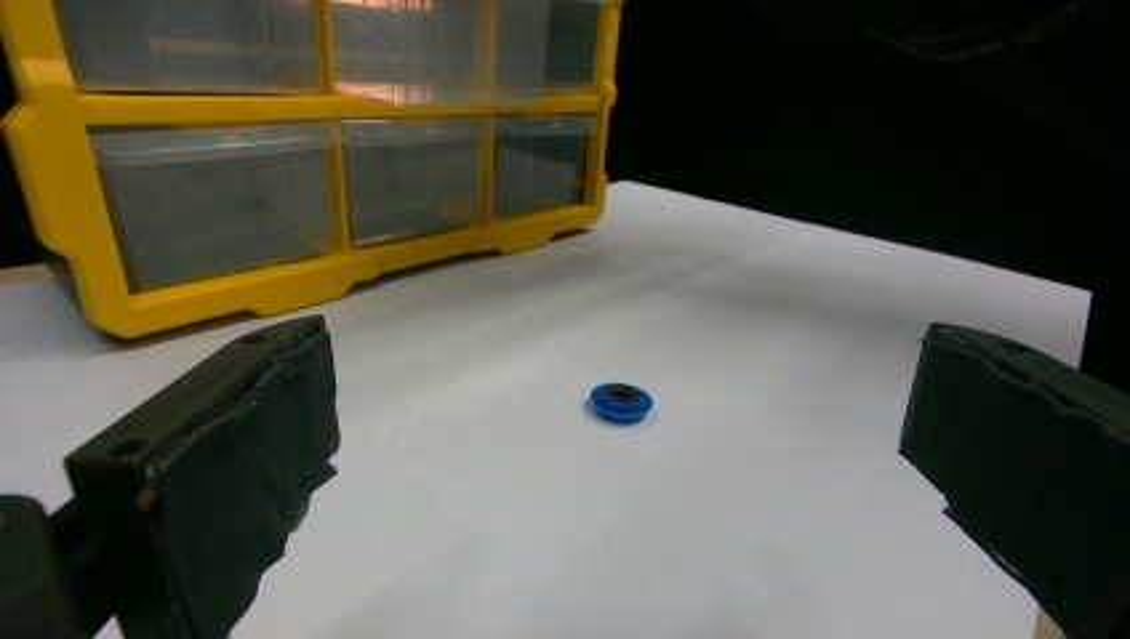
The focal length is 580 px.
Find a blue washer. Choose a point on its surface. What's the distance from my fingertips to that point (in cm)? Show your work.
Where the fingertips would meet: at (617, 352), depth ≈ 11.2 cm
Blue washer: at (619, 400), depth ≈ 26.8 cm
Ahead = object depth - fingertip depth = 26.8 - 11.2 = 15.6 cm
Right of the fingertips ≈ 1.6 cm
Down from the fingertips ≈ 3.2 cm
Total distance = √(ahead² + right² + down²) = √(15.6² + 1.6² + 3.2²) = 16.0 cm
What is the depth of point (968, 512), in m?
0.083
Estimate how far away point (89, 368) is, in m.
0.265
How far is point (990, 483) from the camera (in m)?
0.079
